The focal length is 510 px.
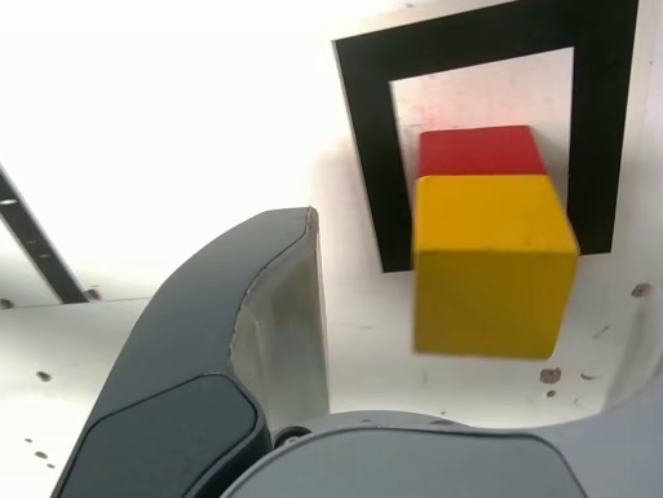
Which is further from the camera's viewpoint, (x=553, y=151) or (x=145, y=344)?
(x=553, y=151)

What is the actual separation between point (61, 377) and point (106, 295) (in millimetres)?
100

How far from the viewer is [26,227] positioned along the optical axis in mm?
256

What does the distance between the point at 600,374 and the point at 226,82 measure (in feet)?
0.75

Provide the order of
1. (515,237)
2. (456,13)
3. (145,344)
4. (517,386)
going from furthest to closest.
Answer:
(517,386)
(456,13)
(515,237)
(145,344)

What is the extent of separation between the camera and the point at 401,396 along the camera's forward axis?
293 mm

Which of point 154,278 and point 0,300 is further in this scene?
point 0,300

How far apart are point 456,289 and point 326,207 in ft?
0.33

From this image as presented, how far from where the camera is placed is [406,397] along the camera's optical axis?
29.3 cm

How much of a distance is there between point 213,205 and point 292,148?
4.9 centimetres

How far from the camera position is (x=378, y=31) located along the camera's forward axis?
17.8 centimetres

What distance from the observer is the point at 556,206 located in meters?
0.14

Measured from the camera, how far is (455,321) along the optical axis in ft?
0.47

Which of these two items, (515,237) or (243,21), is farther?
(243,21)

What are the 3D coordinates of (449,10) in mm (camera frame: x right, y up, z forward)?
(39, 80, 171)

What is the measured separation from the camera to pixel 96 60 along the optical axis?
0.20 metres

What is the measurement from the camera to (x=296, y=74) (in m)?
0.19

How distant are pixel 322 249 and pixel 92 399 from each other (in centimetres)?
22.1

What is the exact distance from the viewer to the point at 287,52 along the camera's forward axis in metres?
0.19

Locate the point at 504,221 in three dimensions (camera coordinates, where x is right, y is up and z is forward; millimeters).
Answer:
(47, 7, 138)

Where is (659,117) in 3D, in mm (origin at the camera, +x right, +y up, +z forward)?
(116, 46, 182)

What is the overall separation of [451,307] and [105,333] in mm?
235

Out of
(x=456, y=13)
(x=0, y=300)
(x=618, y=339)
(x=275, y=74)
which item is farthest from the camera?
(x=0, y=300)
